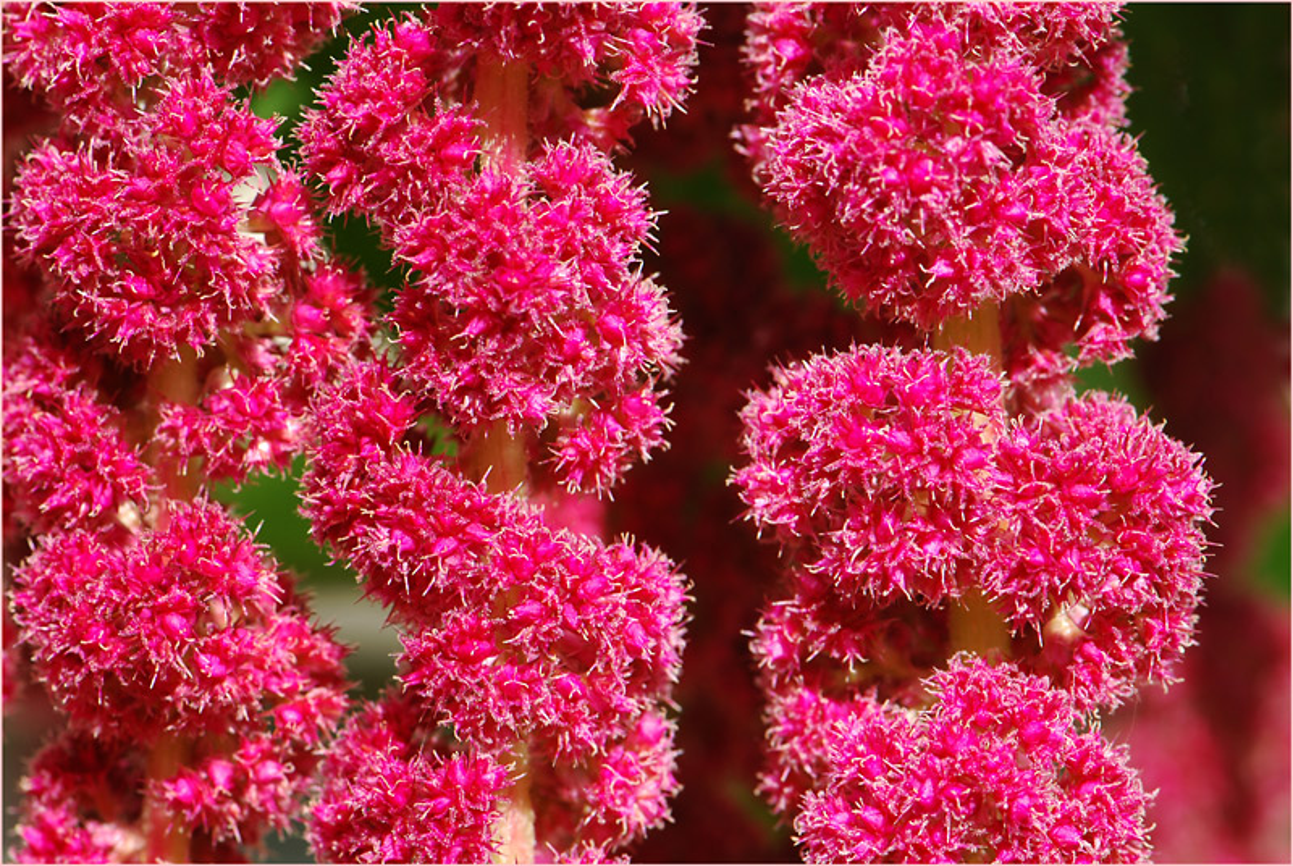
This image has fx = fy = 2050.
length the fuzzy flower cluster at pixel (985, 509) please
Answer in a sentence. That's around 0.037 meters.
